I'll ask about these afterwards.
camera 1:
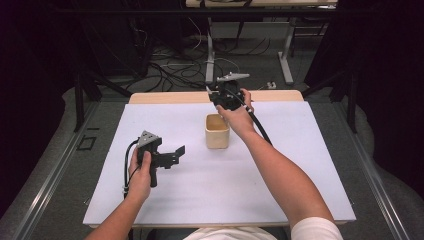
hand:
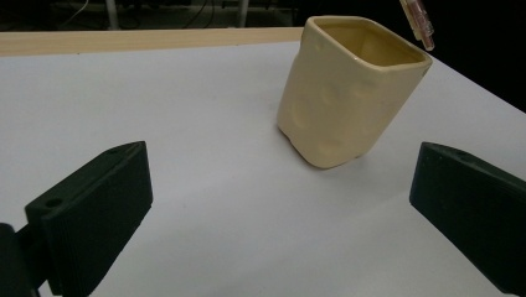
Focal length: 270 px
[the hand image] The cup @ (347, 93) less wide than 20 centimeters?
yes

